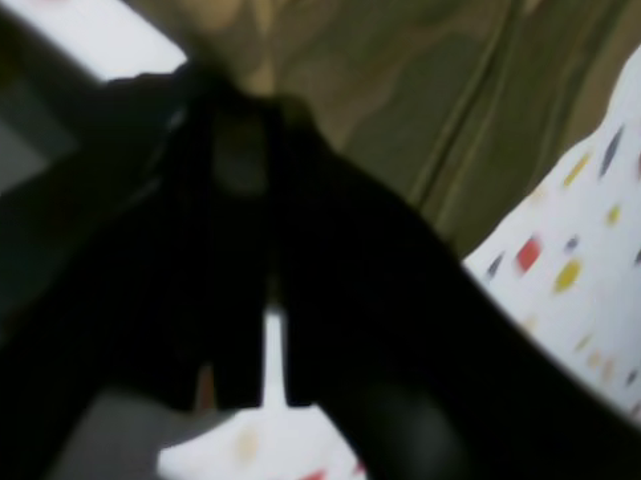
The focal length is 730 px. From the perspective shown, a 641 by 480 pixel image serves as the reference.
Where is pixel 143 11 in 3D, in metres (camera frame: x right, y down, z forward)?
(-0.025, -0.032, 0.097)

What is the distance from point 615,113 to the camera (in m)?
0.205

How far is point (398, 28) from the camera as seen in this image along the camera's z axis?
0.127 m

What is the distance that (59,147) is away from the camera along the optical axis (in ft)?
0.326

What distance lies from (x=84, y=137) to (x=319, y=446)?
4.05 inches

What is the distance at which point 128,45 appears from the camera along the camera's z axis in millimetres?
99

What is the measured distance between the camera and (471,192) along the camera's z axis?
0.158m

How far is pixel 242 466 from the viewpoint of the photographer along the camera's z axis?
159 mm

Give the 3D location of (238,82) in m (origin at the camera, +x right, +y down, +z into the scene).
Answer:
(-0.013, -0.024, 0.108)

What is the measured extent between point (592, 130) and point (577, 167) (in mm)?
11

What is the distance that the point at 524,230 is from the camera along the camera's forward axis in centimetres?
19.9

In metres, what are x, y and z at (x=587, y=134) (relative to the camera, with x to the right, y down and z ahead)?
(0.069, -0.028, 0.195)

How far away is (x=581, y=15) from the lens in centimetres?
16.2

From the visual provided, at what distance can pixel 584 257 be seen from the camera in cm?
22.8

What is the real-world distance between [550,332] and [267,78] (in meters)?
0.152
